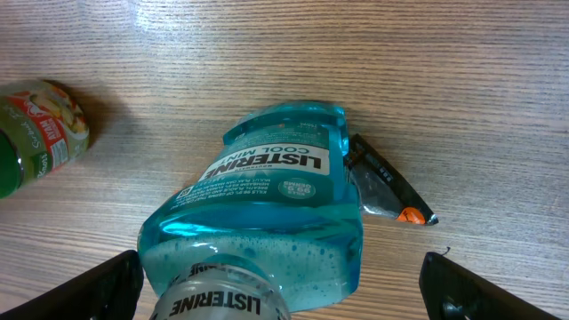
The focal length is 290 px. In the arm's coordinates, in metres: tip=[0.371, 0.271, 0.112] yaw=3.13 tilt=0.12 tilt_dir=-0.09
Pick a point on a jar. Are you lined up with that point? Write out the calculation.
Jar: at (44, 129)
Where the gripper would land: (281, 265)
Error right in the image: about -0.165 m
Error up in the image: about 0.013 m
Image right, in the arm's axes = (cos(yaw), sin(yaw)) = (cos(3.13), sin(3.13)) = (-1.000, 0.012)
Image up, in the arm's axes = (-sin(yaw), cos(yaw)) = (-0.012, -1.000)
Move = error right * image right + error up * image up = -0.165 * (-1.000, 0.012) + 0.013 * (-0.012, -1.000) = (0.165, -0.015) m
New position = tip + move = (0.371, 0.271) + (0.165, -0.015) = (0.536, 0.256) m
Length of the move = sqrt(0.165^2 + (-0.015)^2) = 0.166 m
Lined up (within 0.02 m)? 0.166 >= 0.02, so no
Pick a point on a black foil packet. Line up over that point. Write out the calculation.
Black foil packet: at (389, 199)
Where the gripper would land: (281, 265)
Error right in the image: about 0.055 m
Error up in the image: about -0.023 m (measured in the arm's xy plane; from this camera angle, the point appears above the landing spot)
Image right, in the arm's axes = (cos(yaw), sin(yaw)) = (cos(3.13), sin(3.13)) = (-1.000, 0.012)
Image up, in the arm's axes = (-sin(yaw), cos(yaw)) = (-0.012, -1.000)
Move = error right * image right + error up * image up = 0.055 * (-1.000, 0.012) + (-0.023) * (-0.012, -1.000) = (-0.055, 0.024) m
New position = tip + move = (0.371, 0.271) + (-0.055, 0.024) = (0.316, 0.295) m
Length of the move = sqrt((-0.055)^2 + 0.024^2) = 0.060 m
Lined up already (within 0.02 m)? 0.060 >= 0.02, so no
